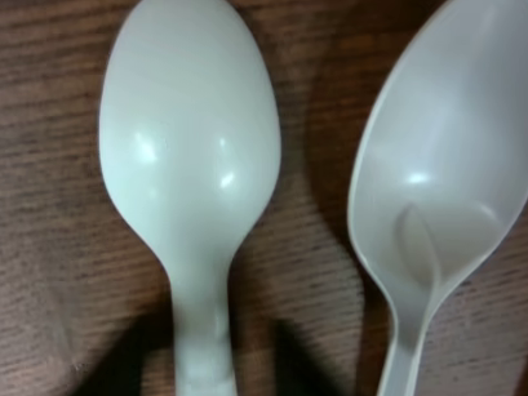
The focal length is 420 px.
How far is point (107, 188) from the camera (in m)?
0.080
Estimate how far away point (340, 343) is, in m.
0.102
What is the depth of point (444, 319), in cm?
10.3
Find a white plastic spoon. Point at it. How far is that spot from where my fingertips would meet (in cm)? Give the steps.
Where the fingertips would meet: at (206, 335), depth ≈ 9.5 cm
White plastic spoon: at (190, 145), depth ≈ 7.5 cm
Ahead = object depth - fingertip depth = 7.5 - 9.5 = -2.0 cm
Right of the fingertips ≈ -0.3 cm
Down from the fingertips ≈ -4.1 cm
Distance = √(ahead² + right² + down²) = √((-2.0)² + (-0.3)² + (-4.1)²) = 4.6 cm
